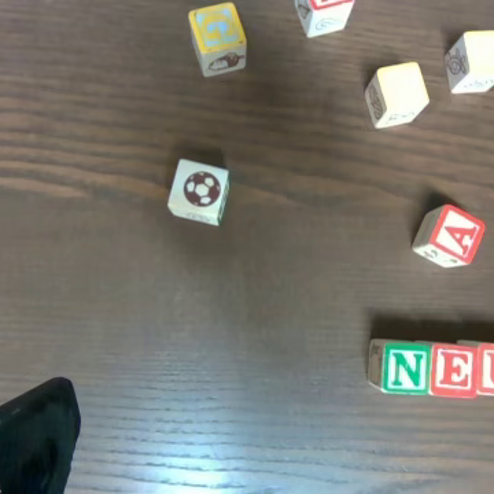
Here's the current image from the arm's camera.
Question: Say the move that gets the fingers lined up with the block at pixel (214, 22).
Answer: I'd say 47 mm to the left and 77 mm up.

Question: What's the horizontal offset of the red-faced cube at pixel (453, 231) from the tool tip in this view?
Answer: Estimate: 102 mm to the right.

Question: Please estimate how far the block at pixel (214, 22) lies ahead of the gripper tips along its pointing axis.
Answer: Roughly 241 mm ahead of the tips.

Question: Is the red-faced cube at pixel (453, 231) still farther away than 70 mm along the line the tool tip is pointing?
Answer: Yes

